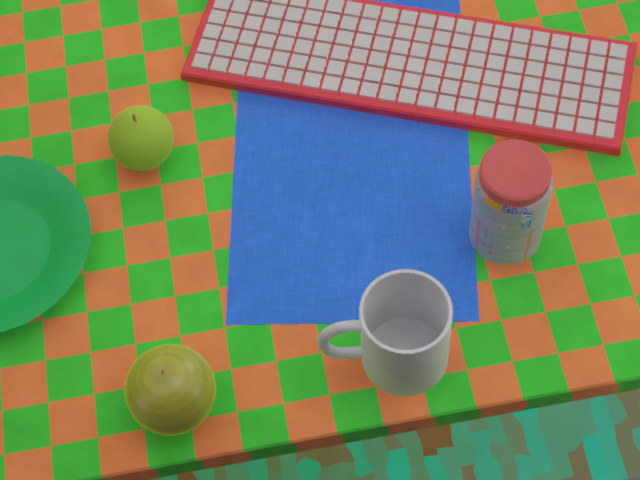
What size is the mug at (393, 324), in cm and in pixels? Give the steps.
Actual span ≈ 8.8 cm
Endpoints: (360, 304), (447, 358)
Span in pixels = √((447 − 360)² + (358 − 304)²) = 102 px
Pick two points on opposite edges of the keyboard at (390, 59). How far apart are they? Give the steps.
Actual span ≈ 43.2 cm
Endpoints: (198, 28), (628, 99)
Span in pixels = √((628 − 198)² + (99 − 28)²) = 436 px
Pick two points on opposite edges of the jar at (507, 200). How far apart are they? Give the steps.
Actual span ≈ 6.4 cm
Endpoints: (473, 193), (547, 210)
Span in pixels = √((547 − 473)² + (210 − 193)²) = 76 px
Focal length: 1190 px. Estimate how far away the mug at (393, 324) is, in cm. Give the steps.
Distance = focal length × actual span ÷ span in pixels = 1190 × 8.8 ÷ 102 = 102.7 cm
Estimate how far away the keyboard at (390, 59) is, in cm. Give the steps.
Distance = focal length × actual span ÷ span in pixels = 1190 × 43.2 ÷ 436 = 117.9 cm
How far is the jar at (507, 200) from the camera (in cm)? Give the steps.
Distance = focal length × actual span ÷ span in pixels = 1190 × 6.4 ÷ 76 = 100.2 cm
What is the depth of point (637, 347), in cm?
103.3
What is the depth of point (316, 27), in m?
1.200
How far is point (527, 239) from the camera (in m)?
1.036
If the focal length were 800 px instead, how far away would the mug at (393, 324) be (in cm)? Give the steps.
Distance = focal length × actual span ÷ span in pixels = 800 × 8.8 ÷ 102 = 69.0 cm
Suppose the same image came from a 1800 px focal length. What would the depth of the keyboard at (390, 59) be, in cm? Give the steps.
Distance = focal length × actual span ÷ span in pixels = 1800 × 43.2 ÷ 436 = 178.3 cm
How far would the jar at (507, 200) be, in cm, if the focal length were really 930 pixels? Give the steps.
Distance = focal length × actual span ÷ span in pixels = 930 × 6.4 ÷ 76 = 78.3 cm
